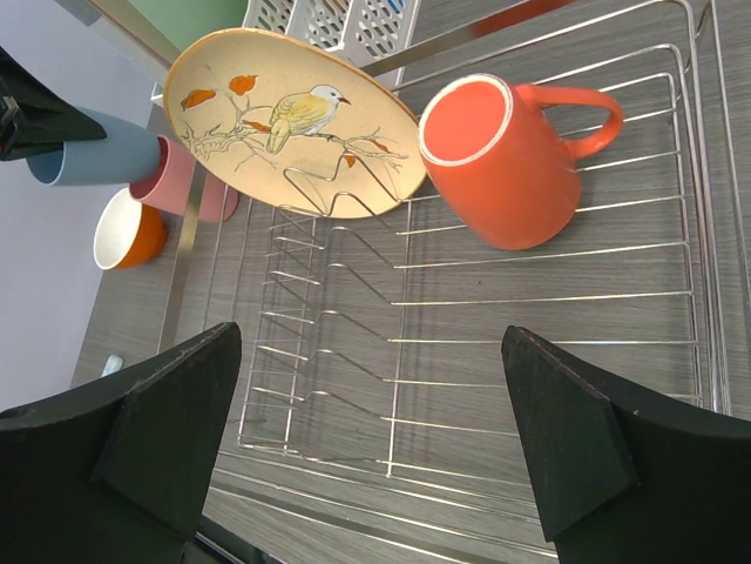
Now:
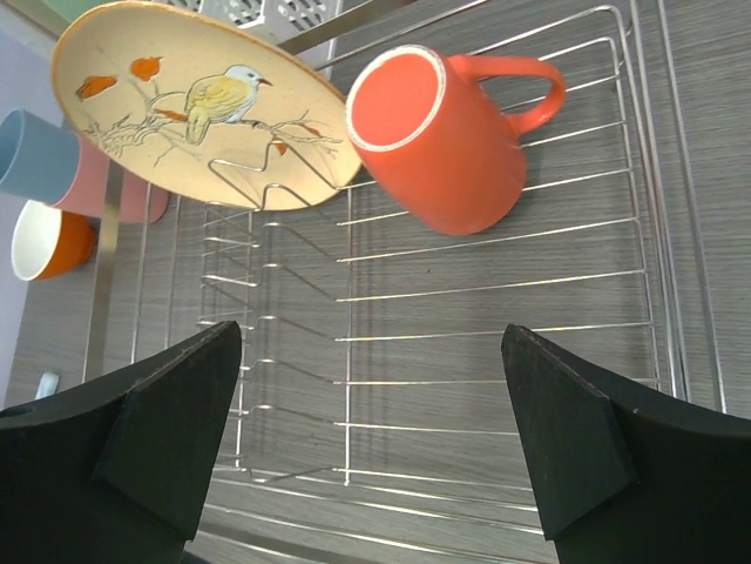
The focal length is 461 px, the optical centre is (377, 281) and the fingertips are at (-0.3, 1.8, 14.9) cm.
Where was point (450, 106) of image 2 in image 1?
[514, 129]
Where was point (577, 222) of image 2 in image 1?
[627, 244]
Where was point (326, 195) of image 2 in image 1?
[388, 206]
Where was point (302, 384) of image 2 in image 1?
[350, 381]
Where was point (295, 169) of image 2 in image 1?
[362, 180]
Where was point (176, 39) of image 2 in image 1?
[273, 60]
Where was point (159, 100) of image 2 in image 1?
[248, 112]
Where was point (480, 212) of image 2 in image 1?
[533, 229]
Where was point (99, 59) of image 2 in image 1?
[205, 75]
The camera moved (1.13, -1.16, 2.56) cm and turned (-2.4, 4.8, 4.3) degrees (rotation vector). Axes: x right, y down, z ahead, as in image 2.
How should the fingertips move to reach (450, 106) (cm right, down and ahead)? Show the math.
In image 1: (514, 129)
Lens distortion: small, but there's too little parallax to triangulate reliably
Estimated depth ~ 21.2 cm
Right of the camera = (x - centre x) * depth / focal length = (450 - 377) * 21.2 / 461 = 3.4 cm
Down from the camera = (y - centre y) * depth / focal length = (106 - 281) * 21.2 / 461 = -8.0 cm
Offset = (right, down, depth) - fingertips = (3.4, -8.0, 21.2) - (-0.3, 1.8, 14.9) = (3.7, -9.8, 6.3) cm
Would closing now pinch that exact spot? no
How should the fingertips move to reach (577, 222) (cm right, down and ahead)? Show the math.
In image 1: (627, 244)
Lens distortion: small
Corrected for the turn = (627, 244) rotated by (2.4, -4.8, -4.3) degrees = (576, 210)
Disparity in y = 210 - 222 = -12 px
Pixels from centre = 210 - 281 = -71 px
Depth = (focal length * move down - pixels from centre * move ahead) / disparity = (461 * (-1.16) - (-71) * 2.56) / (-12) = (-534.76 - (-181.76)) / (-12) = -353 / (-12) = 29.4 cm
Right of the camera = (x - centre x) * depth / focal length = (577 - 377) * 29.4 / 461 = 12.8 cm
Down from the camera = (y - centre y) * depth / focal length = (222 - 281) * 29.4 / 461 = -3.8 cm
Offset = (right, down, depth) - fingertips = (12.8, -3.8, 29.4) - (-0.3, 1.8, 14.9) = (13.1, -5.6, 14.5) cm
Would closing now pinch that exact spot? no
